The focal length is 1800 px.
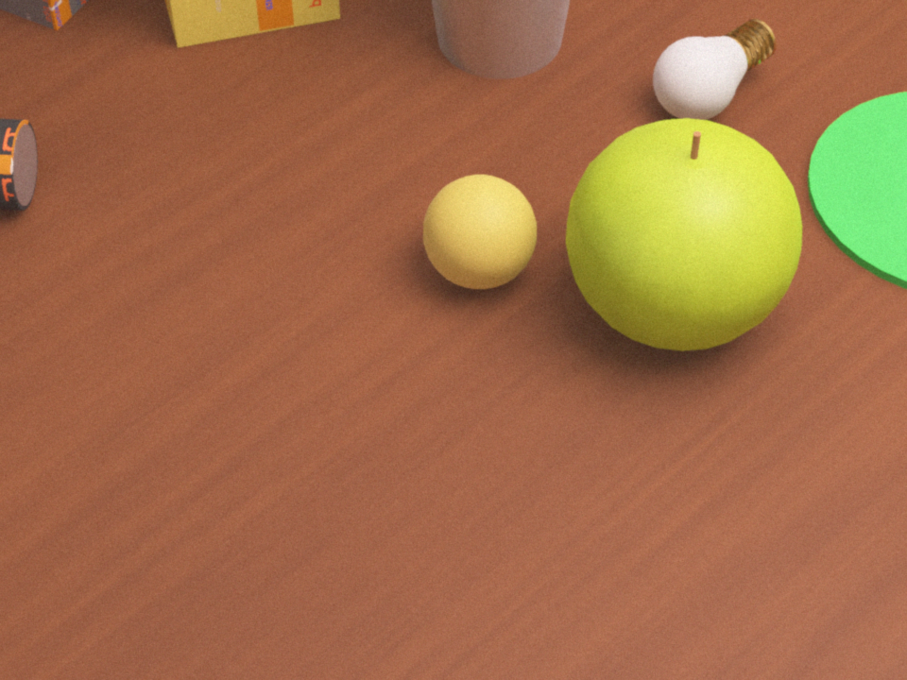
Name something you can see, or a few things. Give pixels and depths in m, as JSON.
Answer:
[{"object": "bulb", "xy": [710, 69], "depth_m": 0.669}]

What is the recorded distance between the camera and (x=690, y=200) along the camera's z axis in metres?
0.568

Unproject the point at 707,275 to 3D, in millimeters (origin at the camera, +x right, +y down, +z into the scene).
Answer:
(80, -20, 569)

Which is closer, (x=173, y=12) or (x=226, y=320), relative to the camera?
(x=226, y=320)

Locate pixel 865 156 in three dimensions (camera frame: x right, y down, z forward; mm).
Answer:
(154, -69, 674)

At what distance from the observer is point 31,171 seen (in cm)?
66.2

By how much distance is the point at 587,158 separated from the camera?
67.9 centimetres

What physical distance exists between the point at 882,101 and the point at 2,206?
334 mm

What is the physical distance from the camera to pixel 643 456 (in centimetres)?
59.0

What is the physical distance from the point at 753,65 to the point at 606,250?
15.5 cm

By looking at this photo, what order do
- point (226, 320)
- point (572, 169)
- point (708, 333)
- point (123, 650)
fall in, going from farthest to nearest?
1. point (572, 169)
2. point (226, 320)
3. point (708, 333)
4. point (123, 650)

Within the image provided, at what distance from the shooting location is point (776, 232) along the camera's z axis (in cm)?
57.5

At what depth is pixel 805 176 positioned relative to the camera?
67.3cm

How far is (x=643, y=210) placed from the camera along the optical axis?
22.45 inches

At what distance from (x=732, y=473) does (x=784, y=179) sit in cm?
9.7

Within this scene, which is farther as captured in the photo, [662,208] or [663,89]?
[663,89]

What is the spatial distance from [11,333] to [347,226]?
0.125 meters

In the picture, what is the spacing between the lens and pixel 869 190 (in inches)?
26.07
